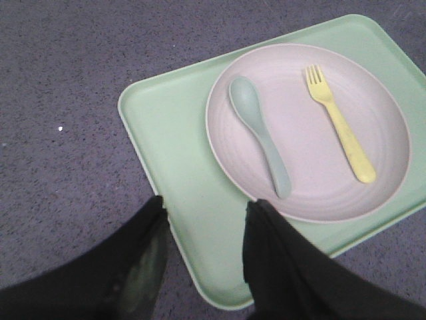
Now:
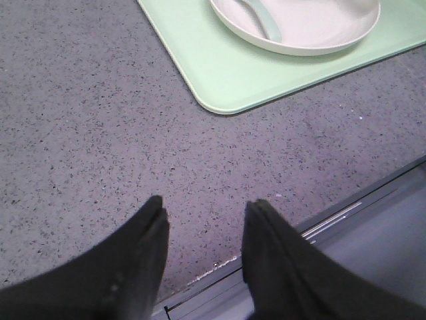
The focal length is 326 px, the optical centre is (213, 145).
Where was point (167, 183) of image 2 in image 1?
out of view
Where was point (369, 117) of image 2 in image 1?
hidden
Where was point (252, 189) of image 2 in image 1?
out of view
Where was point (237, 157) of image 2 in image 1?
out of view
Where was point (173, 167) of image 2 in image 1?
out of view
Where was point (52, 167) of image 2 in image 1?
out of view
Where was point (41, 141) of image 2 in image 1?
out of view
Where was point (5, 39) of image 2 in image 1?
out of view
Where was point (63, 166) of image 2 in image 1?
out of view
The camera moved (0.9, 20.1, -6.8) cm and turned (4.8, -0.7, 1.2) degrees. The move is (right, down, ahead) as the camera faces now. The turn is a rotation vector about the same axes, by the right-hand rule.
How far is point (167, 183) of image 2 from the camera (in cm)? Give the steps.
Same point in image 1: out of view, so can't triangulate
Depth ≈ 30.0 cm
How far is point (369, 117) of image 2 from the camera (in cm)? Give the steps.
Same point in image 1: hidden, so can't triangulate
Depth ≈ 36.0 cm
